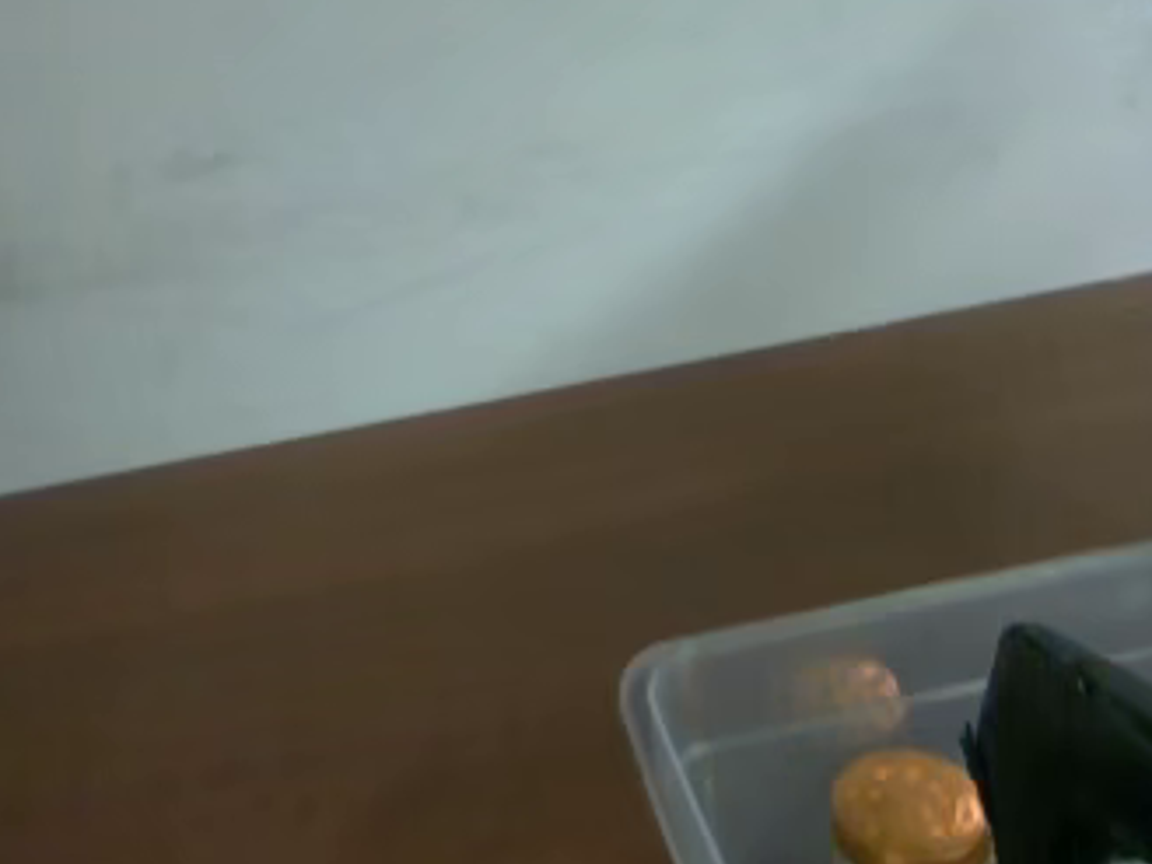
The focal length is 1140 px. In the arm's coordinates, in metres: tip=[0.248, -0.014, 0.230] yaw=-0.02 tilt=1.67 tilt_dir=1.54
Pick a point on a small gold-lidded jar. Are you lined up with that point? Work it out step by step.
Small gold-lidded jar: pixel (908, 809)
Going straight down, the gripper lands: below the image
Offset right in the image ~ 0.101 m
Offset up in the image ~ 0.155 m
Image right, in the arm's axes = (cos(yaw), sin(yaw)) = (cos(-0.02), sin(-0.02)) = (1.000, -0.020)
Image up, in the arm's axes = (-sin(yaw), cos(yaw)) = (0.020, 1.000)
Move = offset right * image right + offset up * image up = 0.101 * (1.000, -0.020) + 0.155 * (0.020, 1.000) = (0.104, 0.153) m
Target = tip + move = (0.248, -0.014) + (0.104, 0.153) = (0.352, 0.139) m
Length of the move = sqrt(0.104**2 + 0.153**2) = 0.185 m
Lined up (within 0.02 m)? 0.185 >= 0.02, so no
